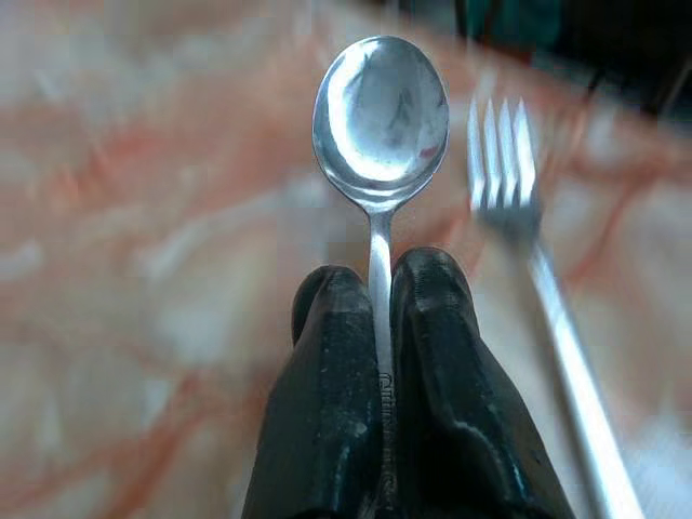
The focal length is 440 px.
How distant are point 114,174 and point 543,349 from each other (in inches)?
6.81

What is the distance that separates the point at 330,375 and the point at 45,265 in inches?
5.39

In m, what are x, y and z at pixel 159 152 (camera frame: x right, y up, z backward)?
(-0.081, 0.046, -0.186)

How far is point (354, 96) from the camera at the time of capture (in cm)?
12.4

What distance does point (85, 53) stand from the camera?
242 millimetres

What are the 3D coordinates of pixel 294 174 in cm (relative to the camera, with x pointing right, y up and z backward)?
(-2.1, 3.4, -17.3)

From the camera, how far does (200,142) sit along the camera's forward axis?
189mm

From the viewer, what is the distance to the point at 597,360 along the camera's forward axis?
11.9 cm

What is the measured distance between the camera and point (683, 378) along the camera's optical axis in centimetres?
11.6

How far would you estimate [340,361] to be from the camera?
64 millimetres

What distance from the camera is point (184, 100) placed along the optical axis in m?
0.210

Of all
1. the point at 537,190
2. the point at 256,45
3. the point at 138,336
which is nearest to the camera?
the point at 138,336

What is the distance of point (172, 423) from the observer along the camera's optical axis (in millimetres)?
117

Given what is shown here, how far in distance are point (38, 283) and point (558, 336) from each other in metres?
0.167

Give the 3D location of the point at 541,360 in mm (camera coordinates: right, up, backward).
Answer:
(54, -28, -120)

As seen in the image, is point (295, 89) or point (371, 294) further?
point (295, 89)

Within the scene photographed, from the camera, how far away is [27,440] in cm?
11.6

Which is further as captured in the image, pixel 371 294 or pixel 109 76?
pixel 109 76

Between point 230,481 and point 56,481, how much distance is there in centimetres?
4.4

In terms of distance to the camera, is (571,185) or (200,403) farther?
(571,185)

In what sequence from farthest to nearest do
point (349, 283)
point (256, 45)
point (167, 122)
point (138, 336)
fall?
point (256, 45), point (167, 122), point (138, 336), point (349, 283)

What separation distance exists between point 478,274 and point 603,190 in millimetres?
66

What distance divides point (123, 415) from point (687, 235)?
0.616 feet
